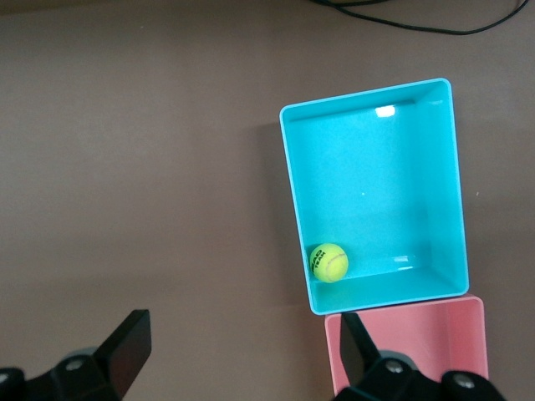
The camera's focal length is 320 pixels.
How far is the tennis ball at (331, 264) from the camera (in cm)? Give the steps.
Physical size: about 6.3 cm
Edges: (315, 248), (342, 276)
Size in the image = sqrt((342 - 315)^2 + (276 - 248)^2) = 39 px
Depth = focal length * physical size / size in the image = 320 * 6.3 / 39 = 51.7 cm
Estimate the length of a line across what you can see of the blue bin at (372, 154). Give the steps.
Physical size: about 25.8 cm
Edges: (295, 211), (459, 185)
Size in the image = sqrt((459 - 295)^2 + (211 - 185)^2) = 166 px
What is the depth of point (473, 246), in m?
0.572
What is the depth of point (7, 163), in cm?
59.5
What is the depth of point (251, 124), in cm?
56.3
